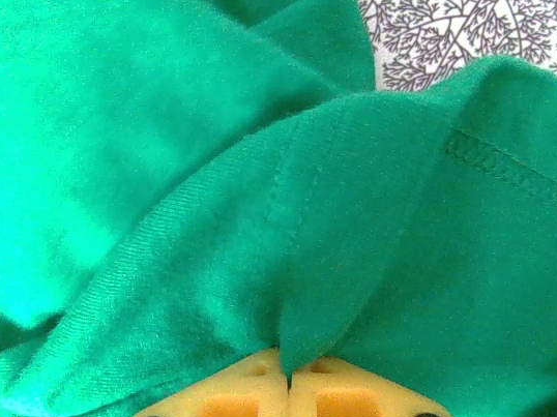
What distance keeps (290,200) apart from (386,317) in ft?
0.126

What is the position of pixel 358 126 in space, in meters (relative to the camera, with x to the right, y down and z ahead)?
(0.016, -0.016, 0.082)

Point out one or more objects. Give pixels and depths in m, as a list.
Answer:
- stitched hem (512, 169): 0.098 m

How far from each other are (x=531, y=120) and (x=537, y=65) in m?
0.035

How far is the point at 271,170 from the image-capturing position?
0.083 metres

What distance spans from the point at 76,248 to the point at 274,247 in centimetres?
4.4

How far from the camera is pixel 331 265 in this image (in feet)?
0.280

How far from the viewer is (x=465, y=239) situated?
9.8cm

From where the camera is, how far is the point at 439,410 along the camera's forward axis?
64 millimetres

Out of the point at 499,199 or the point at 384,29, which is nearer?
the point at 499,199

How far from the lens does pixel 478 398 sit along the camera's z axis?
0.106m

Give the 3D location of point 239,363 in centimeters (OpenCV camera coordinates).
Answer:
(-0.8, 3.2, 8.2)

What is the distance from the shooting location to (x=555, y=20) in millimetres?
118

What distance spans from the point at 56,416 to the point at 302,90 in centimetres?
9.7

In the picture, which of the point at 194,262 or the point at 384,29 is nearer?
the point at 194,262

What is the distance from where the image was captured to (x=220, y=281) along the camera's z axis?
0.289ft

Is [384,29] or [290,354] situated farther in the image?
[384,29]

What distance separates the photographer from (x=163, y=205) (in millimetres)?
86
